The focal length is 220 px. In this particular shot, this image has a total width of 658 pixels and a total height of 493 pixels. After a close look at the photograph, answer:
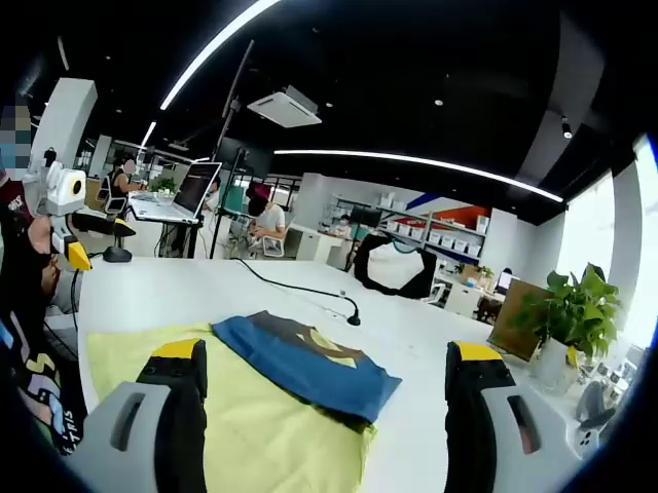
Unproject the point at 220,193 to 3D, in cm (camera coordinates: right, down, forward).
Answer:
(-112.5, -54.6, 204.9)

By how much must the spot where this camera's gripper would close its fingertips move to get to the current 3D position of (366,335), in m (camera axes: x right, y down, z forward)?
(0.087, 0.171, 0.375)

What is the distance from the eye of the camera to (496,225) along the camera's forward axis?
152.99 inches

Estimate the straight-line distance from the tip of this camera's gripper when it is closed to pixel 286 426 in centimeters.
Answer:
17.7

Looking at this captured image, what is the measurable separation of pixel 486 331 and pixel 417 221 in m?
4.70

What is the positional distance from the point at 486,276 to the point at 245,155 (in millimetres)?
3316

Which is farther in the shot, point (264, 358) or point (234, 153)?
point (234, 153)

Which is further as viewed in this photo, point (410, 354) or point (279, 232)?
point (279, 232)

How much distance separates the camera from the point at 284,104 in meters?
2.63

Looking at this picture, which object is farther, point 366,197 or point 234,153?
point 366,197

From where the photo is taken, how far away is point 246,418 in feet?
0.58

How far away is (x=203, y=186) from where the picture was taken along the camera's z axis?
0.75 metres

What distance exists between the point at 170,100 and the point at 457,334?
507.8cm

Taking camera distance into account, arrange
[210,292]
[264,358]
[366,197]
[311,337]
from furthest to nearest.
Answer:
[366,197] → [210,292] → [311,337] → [264,358]

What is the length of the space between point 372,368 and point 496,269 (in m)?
5.04

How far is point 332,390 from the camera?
0.26 m

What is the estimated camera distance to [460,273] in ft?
9.43

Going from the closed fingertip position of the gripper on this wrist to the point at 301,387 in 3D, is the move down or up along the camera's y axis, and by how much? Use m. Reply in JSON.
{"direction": "down", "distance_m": 0.145}

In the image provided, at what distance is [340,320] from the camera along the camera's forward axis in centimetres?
55.1

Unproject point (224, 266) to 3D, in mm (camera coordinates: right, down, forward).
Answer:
(-360, 75, 700)

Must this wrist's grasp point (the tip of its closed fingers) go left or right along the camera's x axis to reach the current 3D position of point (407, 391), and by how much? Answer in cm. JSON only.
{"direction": "right", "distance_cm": 13.0}

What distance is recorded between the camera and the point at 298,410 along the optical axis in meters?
0.22

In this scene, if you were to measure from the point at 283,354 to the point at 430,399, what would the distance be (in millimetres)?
273

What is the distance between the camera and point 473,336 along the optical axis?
618mm

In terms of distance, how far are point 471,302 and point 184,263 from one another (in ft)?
9.55

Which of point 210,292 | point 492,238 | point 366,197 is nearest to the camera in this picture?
point 210,292

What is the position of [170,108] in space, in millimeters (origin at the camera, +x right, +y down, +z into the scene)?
(-3448, -3013, 3078)
